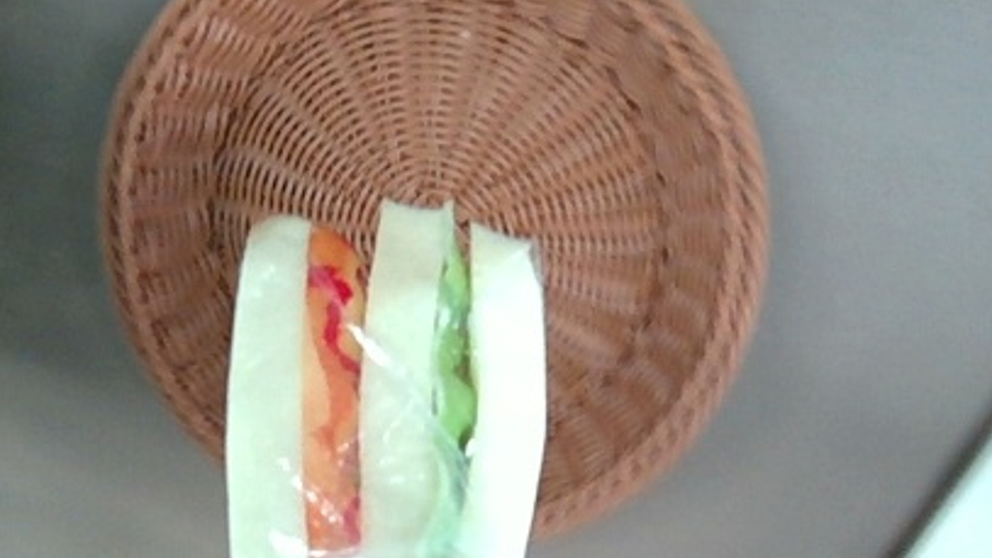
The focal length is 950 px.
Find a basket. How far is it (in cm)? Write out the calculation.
Location: (430, 40)
Endpoints: (115, 113), (764, 271)
Span in pixels = sqrt((764 - 115)^2 + (271 - 113)^2) = 668 px
Physical span ≈ 28.5 cm
Distance from the camera = focal length * physical span / span in pixels = 950 * 28.5 / 668 = 40.5 cm
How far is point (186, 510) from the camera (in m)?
0.543
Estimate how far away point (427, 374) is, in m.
0.154
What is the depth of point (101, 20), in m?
0.444
